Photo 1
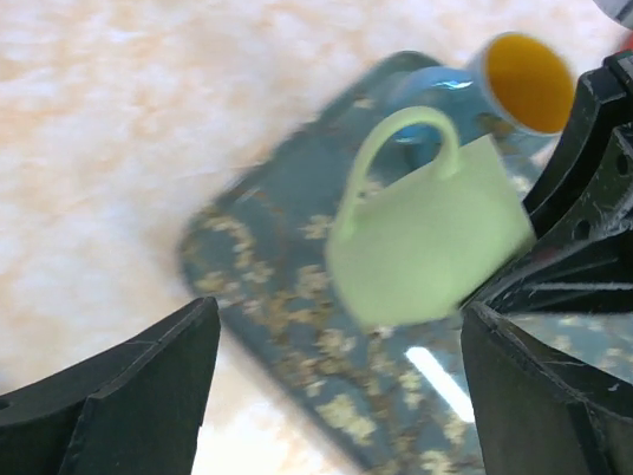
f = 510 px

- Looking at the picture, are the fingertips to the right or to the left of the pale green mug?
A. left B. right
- A
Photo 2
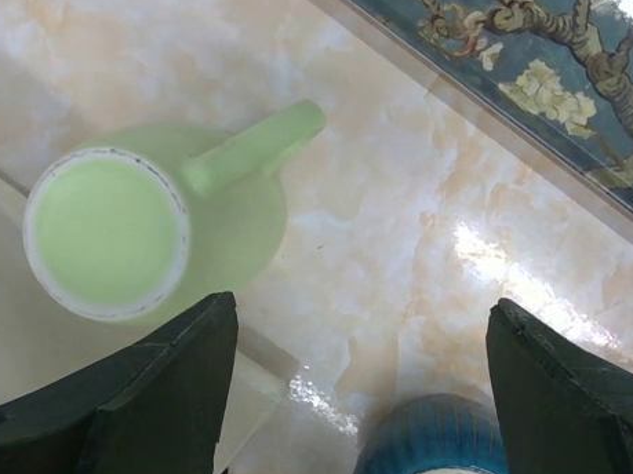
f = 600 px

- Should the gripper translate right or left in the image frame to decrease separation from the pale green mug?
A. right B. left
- B
